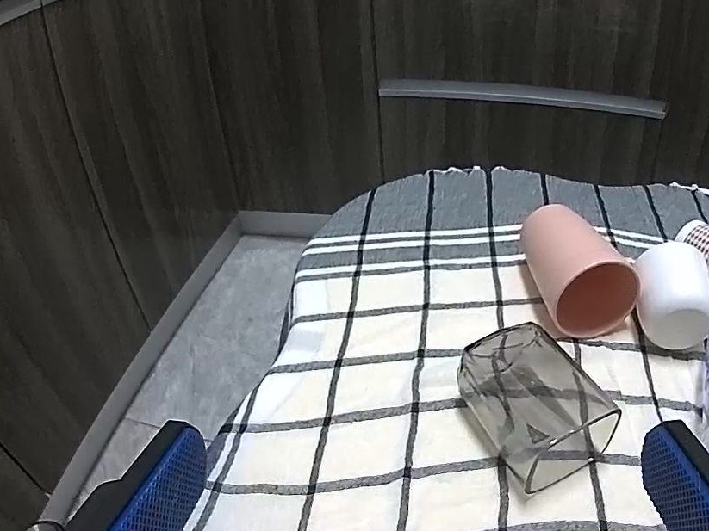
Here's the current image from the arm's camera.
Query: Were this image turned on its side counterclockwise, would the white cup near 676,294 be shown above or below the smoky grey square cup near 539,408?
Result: above
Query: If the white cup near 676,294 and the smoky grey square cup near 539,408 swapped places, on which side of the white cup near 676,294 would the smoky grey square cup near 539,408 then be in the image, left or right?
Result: right
